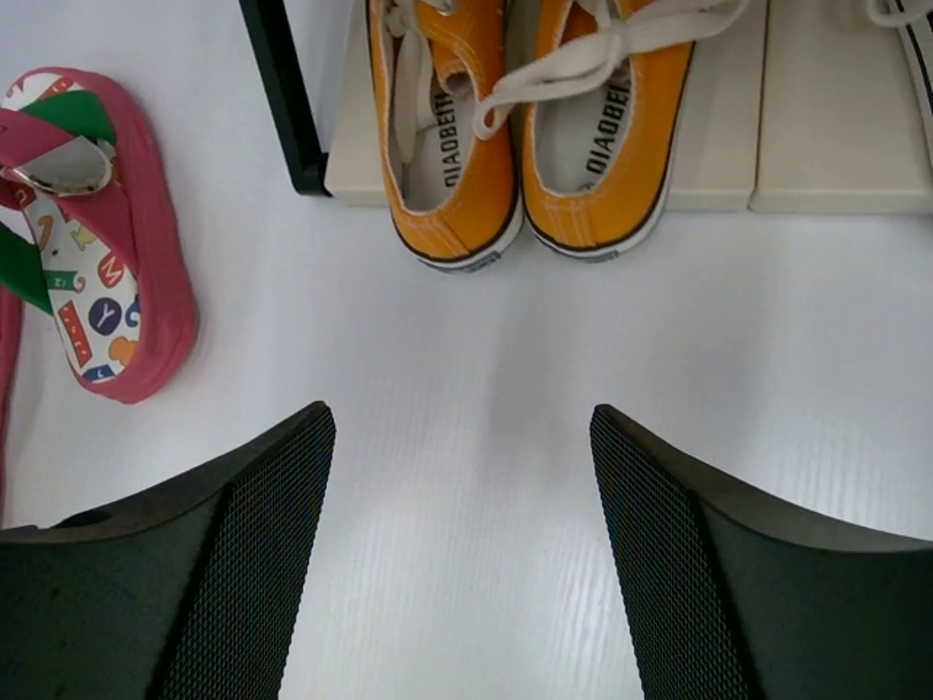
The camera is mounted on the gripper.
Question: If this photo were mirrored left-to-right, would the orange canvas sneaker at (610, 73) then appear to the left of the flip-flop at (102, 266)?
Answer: yes

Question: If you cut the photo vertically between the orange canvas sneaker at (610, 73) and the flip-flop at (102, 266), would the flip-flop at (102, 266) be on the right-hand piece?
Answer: no

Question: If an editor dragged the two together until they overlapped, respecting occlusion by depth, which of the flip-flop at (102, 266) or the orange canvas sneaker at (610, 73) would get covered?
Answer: the flip-flop

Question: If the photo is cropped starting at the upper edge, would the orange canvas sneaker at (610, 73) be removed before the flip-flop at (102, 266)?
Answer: yes

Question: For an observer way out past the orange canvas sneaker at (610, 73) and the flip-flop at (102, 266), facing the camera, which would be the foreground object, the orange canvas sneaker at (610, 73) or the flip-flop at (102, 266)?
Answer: the flip-flop

